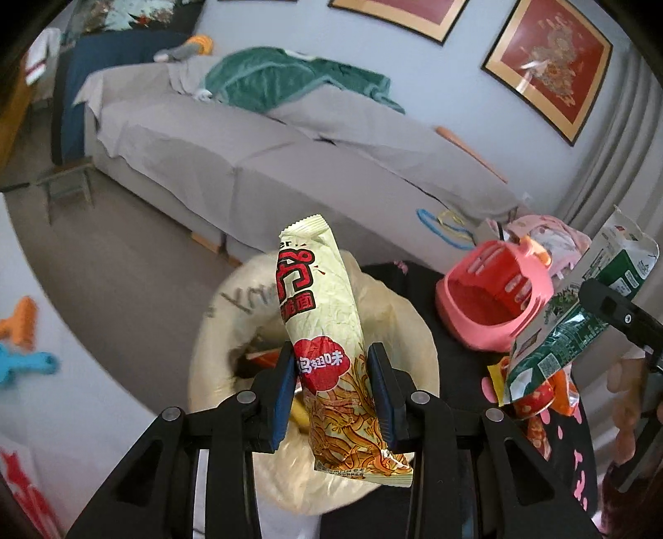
<question>Please report the distance between the lens and the pale yellow snack wrapper near (327, 332). I need it in meters. Leave out the unit.</question>
<answer>0.110</answer>
<question>How much distance separates the camera from the grey sofa near (248, 158)? I need it in meters. Leave out the unit.</question>
<answer>0.682</answer>
<question>Which of the pink toy basket near (493, 303) and the cream trash bag near (398, 328) is at the greater distance from the camera?</question>
<answer>pink toy basket</answer>
<question>need distance the pink toy basket near (493, 303) to the pale yellow snack wrapper near (327, 332)
I need it in meters. Leave out the unit.</question>
<answer>0.459</answer>
<question>In this image, is pixel (311, 157) over 0.6 m away from the camera? (yes/no)</question>
<answer>Yes.</answer>
<question>What depth would a depth sensor at the camera report for pixel (512, 181)? I need it in meters. Leave out the unit.</question>
<answer>1.070</answer>
<question>Is it the case that pixel (396, 129) is closer to the camera than pixel (142, 394)? (yes/no)</question>
<answer>No.</answer>
<question>Range to pixel (385, 149)? I need it in meters. Leave out the unit.</question>
<answer>1.032</answer>
